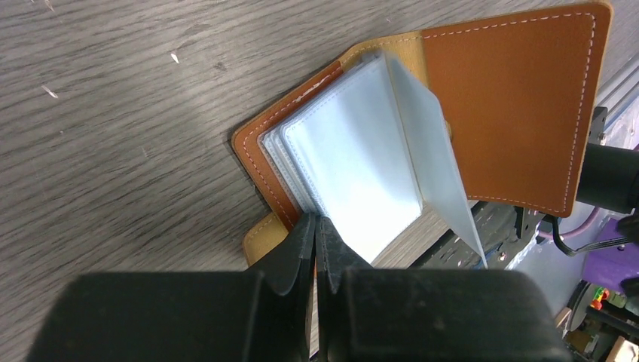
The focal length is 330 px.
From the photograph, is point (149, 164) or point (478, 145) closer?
point (149, 164)

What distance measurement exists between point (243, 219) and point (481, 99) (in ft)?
0.35

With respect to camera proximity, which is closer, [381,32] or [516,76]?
[516,76]

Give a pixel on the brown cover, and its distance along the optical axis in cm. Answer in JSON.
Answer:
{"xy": [521, 114], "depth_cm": 12.4}

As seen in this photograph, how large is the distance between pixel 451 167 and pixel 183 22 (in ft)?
0.38

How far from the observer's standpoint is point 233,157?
0.12m

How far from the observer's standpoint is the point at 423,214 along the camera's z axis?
0.22 m

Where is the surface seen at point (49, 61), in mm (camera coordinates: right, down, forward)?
(-72, -32, 86)

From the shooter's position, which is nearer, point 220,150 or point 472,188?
point 220,150

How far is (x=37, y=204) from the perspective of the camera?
93 millimetres

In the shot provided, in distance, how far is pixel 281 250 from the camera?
0.322 feet

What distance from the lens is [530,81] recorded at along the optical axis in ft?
0.37

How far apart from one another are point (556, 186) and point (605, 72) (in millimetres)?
351

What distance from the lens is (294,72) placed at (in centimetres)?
13.1

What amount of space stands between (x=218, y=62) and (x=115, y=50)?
31 mm

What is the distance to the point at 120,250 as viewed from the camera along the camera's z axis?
11.0 centimetres

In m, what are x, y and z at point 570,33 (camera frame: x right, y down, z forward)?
(0.075, -0.044, 0.097)

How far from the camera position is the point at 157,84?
103 mm
